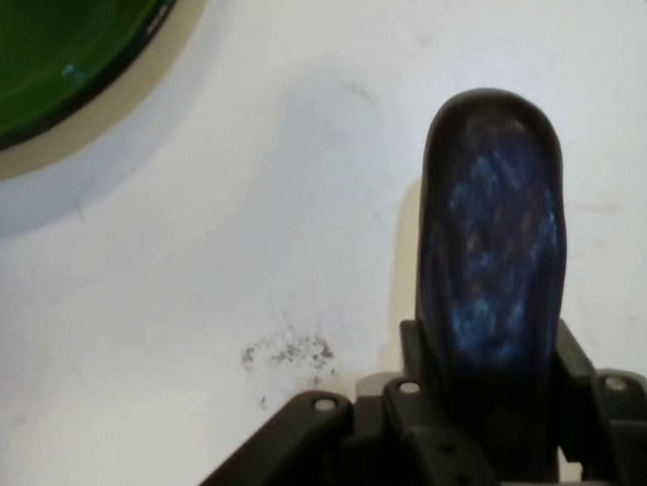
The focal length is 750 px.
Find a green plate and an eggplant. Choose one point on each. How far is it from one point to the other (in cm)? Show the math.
Green plate: pixel (20, 43), depth ≈ 29.3 cm
Eggplant: pixel (494, 231), depth ≈ 16.3 cm
Gap across the image ≈ 17.3 cm
Depth gap = 29.3 - 16.3 = 13.0 cm
Total distance = sqrt(gap across the image^2 + depth gap^2) = sqrt(17.3^2 + 13.0^2) = 21.6 cm
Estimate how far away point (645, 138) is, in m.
0.280
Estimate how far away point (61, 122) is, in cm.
26.8
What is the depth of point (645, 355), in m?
0.277
